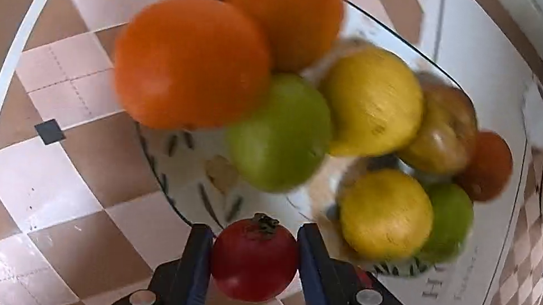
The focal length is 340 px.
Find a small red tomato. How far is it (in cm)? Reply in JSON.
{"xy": [254, 259], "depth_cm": 10.8}
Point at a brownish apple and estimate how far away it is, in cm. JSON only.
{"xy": [444, 145], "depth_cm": 18.8}
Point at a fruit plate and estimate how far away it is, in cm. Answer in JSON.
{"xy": [204, 188], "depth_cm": 18.3}
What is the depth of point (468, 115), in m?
0.194
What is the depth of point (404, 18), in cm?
25.3
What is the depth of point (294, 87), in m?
0.155
